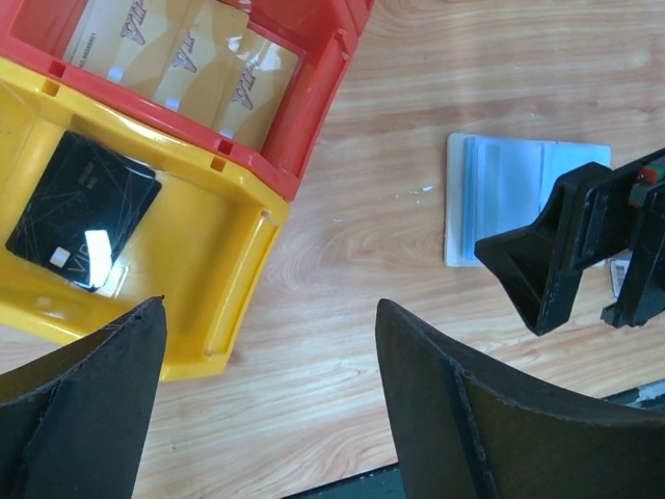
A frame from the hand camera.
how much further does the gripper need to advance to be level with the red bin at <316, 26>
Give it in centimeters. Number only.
21.6
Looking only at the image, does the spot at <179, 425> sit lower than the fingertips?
yes
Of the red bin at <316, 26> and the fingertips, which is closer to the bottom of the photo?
the fingertips
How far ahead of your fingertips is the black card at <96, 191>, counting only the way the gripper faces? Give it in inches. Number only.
5.2
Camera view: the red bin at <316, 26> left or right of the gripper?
right
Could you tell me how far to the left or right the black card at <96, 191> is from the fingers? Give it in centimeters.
left: 11.4
